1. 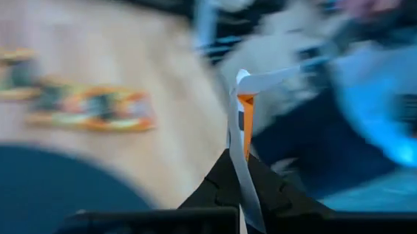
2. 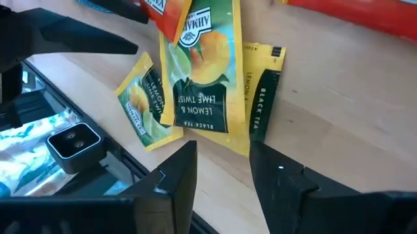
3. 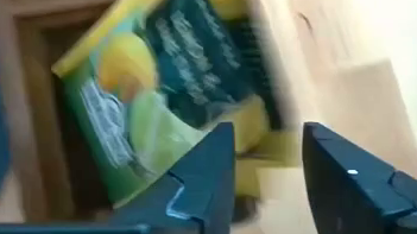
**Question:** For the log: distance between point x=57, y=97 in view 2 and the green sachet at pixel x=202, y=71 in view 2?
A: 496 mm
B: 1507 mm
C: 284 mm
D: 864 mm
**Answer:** C

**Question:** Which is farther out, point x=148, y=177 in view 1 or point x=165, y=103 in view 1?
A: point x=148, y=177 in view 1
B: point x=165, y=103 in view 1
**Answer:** B

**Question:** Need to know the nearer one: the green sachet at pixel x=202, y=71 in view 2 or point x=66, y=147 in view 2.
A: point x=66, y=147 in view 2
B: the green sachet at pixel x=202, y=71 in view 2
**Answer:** B

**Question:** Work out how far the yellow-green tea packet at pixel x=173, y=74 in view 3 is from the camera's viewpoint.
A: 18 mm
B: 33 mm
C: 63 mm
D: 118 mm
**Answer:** D

